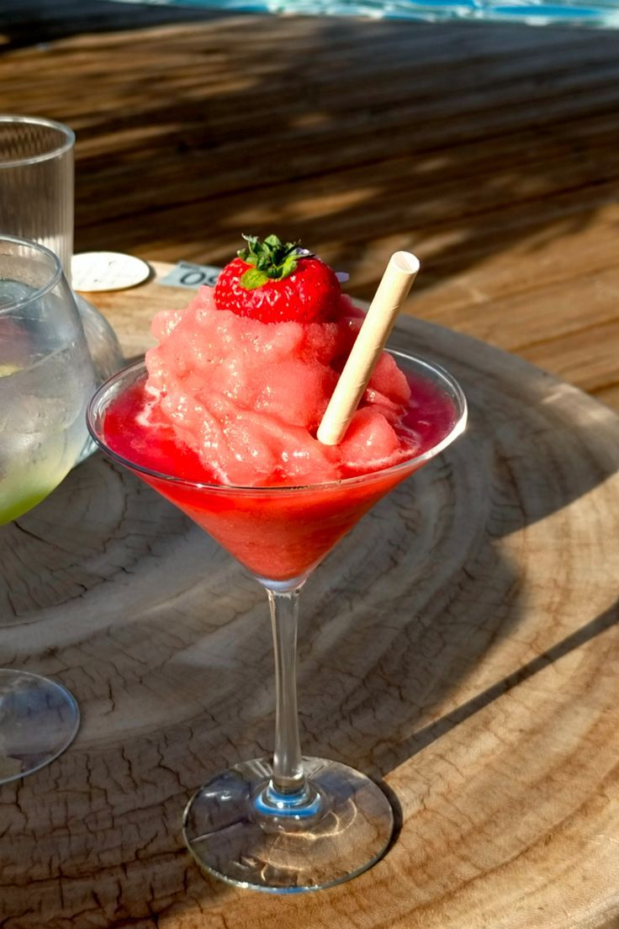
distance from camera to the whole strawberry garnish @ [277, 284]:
57.6 cm
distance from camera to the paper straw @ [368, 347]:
54.7 cm
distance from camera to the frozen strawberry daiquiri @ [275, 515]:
58.0 cm
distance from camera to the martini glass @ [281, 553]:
61.4 cm
